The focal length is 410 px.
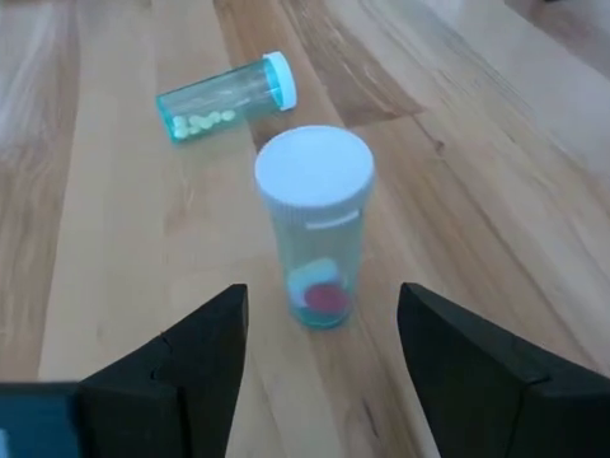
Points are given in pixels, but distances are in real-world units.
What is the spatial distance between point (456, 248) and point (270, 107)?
0.11 meters

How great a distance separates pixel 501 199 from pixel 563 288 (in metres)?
0.04

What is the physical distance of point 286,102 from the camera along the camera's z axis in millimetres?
195

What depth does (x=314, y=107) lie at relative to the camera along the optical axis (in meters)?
0.21

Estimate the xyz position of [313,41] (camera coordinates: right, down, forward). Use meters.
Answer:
(0.005, -0.113, 0.248)

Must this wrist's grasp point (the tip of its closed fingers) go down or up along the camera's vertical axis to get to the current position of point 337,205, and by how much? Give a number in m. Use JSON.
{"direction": "up", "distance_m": 0.024}

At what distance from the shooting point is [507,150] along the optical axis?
0.18m

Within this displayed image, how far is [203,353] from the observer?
6.7cm

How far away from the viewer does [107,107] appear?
219 millimetres

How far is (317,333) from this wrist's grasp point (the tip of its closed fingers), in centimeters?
2.7

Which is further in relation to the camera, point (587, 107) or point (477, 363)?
point (587, 107)

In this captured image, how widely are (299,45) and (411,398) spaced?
206 millimetres

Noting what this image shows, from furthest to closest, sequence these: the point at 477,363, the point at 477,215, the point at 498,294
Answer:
the point at 477,215 → the point at 498,294 → the point at 477,363

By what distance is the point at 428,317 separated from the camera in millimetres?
87

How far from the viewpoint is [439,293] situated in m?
0.14

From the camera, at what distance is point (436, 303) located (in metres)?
0.09

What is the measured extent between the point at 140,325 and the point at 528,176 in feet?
0.52

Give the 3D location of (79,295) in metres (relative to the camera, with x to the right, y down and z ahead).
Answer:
(-0.082, 0.024, 0.145)

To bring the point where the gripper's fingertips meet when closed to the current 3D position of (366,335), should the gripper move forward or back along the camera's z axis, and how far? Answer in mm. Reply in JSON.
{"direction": "forward", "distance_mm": 22}

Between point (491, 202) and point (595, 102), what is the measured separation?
0.09 m

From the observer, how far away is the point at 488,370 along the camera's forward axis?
6.7cm

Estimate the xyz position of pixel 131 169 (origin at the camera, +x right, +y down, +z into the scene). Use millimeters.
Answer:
(-80, -27, 186)

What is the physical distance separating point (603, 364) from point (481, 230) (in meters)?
0.06

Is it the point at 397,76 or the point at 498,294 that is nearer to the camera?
the point at 498,294

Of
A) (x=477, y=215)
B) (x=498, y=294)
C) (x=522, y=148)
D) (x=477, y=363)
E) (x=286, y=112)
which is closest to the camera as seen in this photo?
(x=477, y=363)

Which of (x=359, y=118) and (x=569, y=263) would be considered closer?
(x=569, y=263)

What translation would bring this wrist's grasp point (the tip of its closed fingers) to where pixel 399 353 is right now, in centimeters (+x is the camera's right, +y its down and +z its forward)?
(2.3, 1.9, 1.8)
